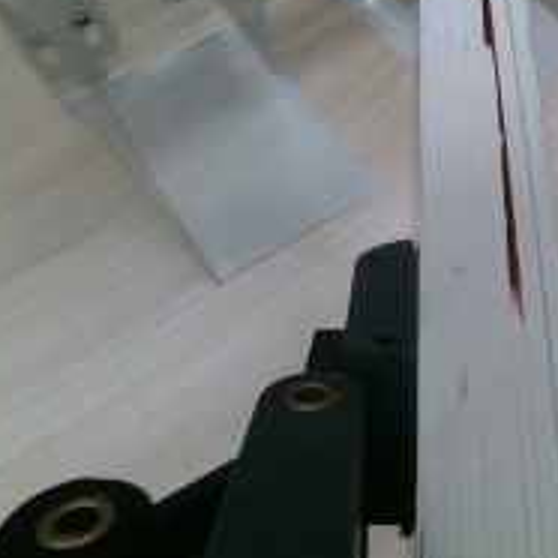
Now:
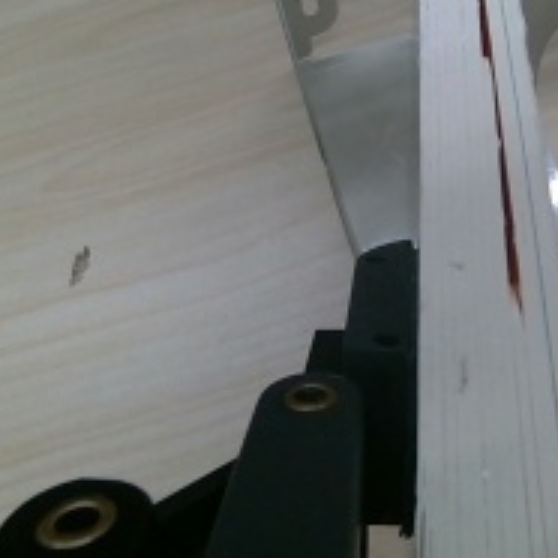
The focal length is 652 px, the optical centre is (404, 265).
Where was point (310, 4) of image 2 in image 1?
[92, 35]
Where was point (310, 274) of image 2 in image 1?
[142, 240]
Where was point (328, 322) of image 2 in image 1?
[163, 271]
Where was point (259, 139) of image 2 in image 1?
[79, 151]
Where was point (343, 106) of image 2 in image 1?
[142, 110]
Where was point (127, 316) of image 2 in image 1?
out of view
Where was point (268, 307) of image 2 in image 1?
[113, 273]
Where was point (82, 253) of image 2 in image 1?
out of view
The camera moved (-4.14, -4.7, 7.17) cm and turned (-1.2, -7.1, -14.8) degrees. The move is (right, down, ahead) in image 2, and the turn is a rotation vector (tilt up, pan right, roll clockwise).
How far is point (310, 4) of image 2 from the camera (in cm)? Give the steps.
In image 1: (92, 35)
Lens distortion: small
Without the rotation = (92, 35) rotated by (1.2, 7.1, 14.8) degrees = (250, -30)
Shift in x = 250 - 310 = -60 px
Pixels from centre = 250 - 404 = -154 px
Depth = (focal length × move right - pixels from centre × move ahead) / shift = (652 × (-4.14) - (-154) × 7.17) / (-60) = (-2699.28 - (-1104.18)) / (-60) = -1595.1 / (-60) = 26.6 cm
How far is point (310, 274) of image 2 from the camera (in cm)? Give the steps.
In image 1: (142, 240)
Lens distortion: small
Without the rotation = (142, 240) rotated by (1.2, 7.1, 14.8) degrees = (247, 174)
Shift in y = 174 - 274 = -100 px
Pixels from centre = 174 - 265 = -91 px
Depth = (focal length × move down - pixels from centre × move ahead) / shift = (652 × (-4.7) - (-91) × 7.17) / (-100) = (-3064.4 - (-652.47)) / (-100) = -2411.93 / (-100) = 24.1 cm
